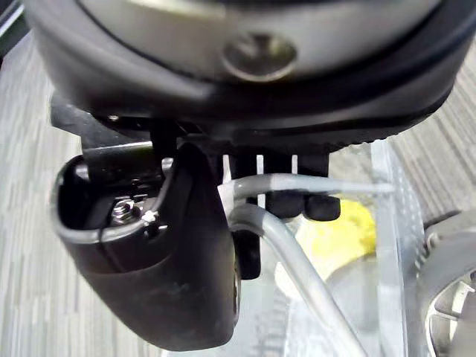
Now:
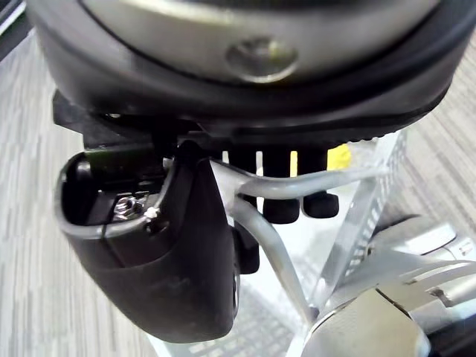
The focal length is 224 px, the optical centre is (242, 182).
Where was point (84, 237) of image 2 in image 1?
on the gripper
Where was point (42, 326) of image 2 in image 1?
[23, 286]
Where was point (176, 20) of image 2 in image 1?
moved
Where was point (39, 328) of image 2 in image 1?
[20, 287]
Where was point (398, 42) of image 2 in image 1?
on the gripper
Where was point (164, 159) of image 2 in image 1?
on the gripper
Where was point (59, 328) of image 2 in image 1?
[34, 288]
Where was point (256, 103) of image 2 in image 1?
on the gripper
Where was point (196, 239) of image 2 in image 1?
on the gripper
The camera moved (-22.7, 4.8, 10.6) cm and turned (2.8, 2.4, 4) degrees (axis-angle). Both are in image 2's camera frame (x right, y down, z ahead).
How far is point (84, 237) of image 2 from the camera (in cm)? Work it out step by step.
Match in image 1: it moves with the camera, so can't triangulate
Estimated depth ≈ 4.7 cm
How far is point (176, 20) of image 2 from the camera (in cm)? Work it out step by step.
Match in image 1: it moved, so can't triangulate
Estimated depth ≈ 4.1 cm
